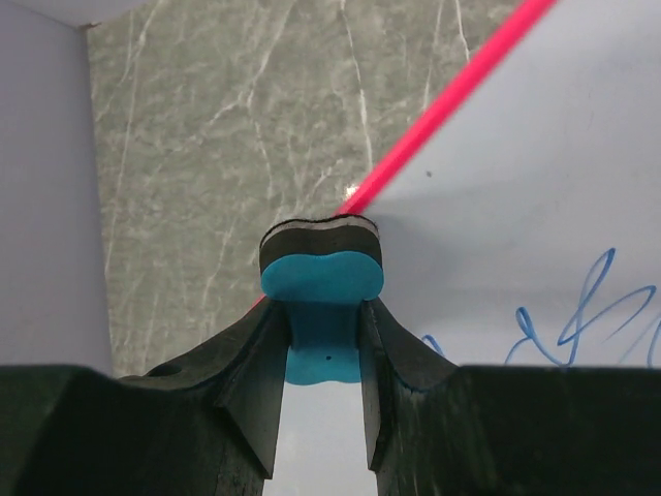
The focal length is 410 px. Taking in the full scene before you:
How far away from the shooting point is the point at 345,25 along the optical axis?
0.38 metres

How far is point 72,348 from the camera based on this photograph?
2.044ft

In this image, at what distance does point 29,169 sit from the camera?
1.880 feet

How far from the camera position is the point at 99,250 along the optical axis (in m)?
0.65

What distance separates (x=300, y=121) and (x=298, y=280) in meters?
0.33

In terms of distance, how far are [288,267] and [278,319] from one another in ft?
0.05

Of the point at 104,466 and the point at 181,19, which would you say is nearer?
the point at 104,466

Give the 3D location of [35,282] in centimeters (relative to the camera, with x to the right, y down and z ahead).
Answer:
(-44.0, 5.3, 58.2)

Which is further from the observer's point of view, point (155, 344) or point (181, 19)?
point (155, 344)

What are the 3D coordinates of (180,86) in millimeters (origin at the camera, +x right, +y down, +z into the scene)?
(-199, -200, 505)

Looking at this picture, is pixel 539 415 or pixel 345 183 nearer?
pixel 539 415

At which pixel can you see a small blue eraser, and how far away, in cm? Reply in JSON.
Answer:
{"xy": [320, 271], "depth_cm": 12.1}

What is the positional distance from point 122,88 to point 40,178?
18.0 centimetres

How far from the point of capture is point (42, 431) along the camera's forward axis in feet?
0.10

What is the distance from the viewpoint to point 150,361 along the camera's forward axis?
59.4 centimetres

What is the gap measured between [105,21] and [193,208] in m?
0.32

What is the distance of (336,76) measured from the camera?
39.0 cm

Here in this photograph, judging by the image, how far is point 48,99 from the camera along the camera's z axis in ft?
1.94
